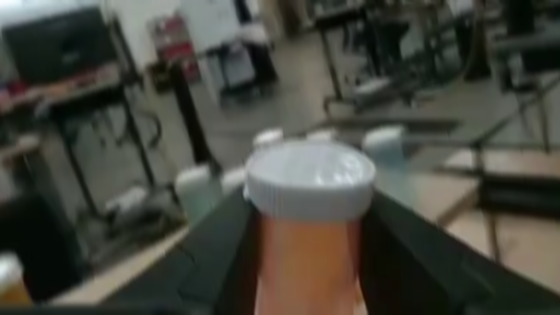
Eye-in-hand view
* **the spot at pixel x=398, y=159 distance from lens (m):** 0.3
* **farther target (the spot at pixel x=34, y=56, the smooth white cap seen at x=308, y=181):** spot at pixel x=34, y=56
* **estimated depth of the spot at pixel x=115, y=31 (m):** 3.2
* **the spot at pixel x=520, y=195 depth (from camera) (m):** 0.6
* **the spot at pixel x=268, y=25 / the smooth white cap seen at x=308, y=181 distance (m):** 5.6
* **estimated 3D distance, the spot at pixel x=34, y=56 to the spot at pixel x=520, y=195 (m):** 3.1
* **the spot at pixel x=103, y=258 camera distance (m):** 2.9
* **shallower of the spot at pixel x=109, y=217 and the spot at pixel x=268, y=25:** spot at pixel x=109, y=217
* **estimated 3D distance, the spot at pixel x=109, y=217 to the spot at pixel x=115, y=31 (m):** 1.3
